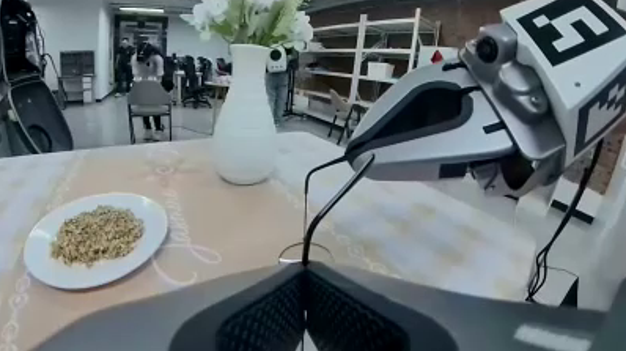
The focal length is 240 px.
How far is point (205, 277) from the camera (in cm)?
18.4
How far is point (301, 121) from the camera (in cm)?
470.2
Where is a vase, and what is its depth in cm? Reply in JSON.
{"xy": [244, 128], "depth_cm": 32.5}
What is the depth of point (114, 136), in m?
2.815
